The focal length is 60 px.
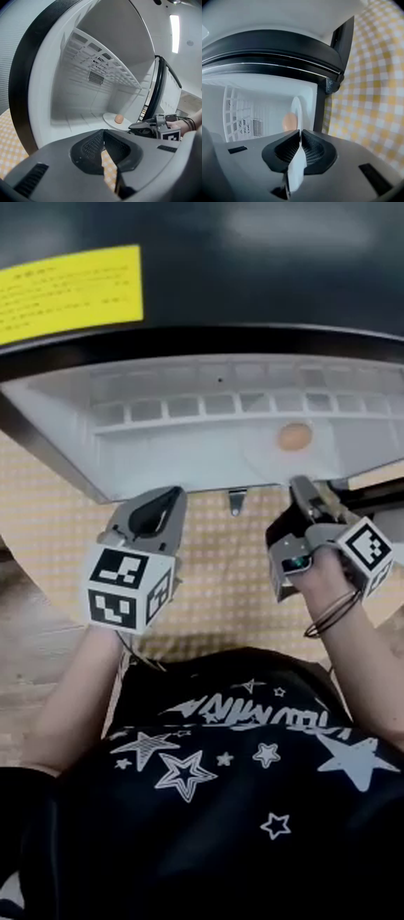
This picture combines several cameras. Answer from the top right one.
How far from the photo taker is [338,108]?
0.363 feet

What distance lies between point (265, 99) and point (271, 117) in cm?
9.4

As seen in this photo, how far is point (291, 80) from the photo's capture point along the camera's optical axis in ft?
0.326

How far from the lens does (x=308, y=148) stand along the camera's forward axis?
0.081m

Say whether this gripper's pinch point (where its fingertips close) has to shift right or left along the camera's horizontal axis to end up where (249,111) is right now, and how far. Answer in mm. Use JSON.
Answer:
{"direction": "left", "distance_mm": 233}

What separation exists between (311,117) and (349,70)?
0.380 feet

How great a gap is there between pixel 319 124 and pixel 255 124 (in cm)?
31.5

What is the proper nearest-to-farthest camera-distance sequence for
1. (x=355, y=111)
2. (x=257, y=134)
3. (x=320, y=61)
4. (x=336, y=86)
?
1. (x=320, y=61)
2. (x=355, y=111)
3. (x=336, y=86)
4. (x=257, y=134)

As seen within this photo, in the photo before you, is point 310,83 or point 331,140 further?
point 310,83

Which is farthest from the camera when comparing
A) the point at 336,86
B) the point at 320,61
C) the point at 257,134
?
the point at 257,134

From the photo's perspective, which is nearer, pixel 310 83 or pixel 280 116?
pixel 310 83

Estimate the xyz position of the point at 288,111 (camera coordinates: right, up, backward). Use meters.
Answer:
(-0.073, -0.052, -0.297)

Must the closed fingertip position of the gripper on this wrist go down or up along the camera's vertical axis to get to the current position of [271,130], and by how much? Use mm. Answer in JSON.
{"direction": "down", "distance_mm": 97}

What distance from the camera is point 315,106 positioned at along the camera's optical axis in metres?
0.111

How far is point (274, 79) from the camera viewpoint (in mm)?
92

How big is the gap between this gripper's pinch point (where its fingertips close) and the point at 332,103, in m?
0.095

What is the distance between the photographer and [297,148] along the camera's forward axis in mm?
96

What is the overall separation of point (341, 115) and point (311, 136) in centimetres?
6.9

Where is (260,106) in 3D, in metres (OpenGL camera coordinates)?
(-0.211, -0.025, -0.258)

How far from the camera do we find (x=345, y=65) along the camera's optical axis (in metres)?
0.063

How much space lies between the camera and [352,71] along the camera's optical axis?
0.277 feet

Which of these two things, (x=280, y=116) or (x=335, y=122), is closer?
(x=335, y=122)

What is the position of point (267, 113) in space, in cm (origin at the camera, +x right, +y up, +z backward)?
(-17.4, -6.2, -26.8)

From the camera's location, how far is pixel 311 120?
0.110 metres

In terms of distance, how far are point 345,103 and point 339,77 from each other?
0.050 m

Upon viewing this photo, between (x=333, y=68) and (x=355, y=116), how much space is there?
0.263 ft

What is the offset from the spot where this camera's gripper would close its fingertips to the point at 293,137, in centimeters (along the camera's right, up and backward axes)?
(-0.4, -0.3, 2.3)
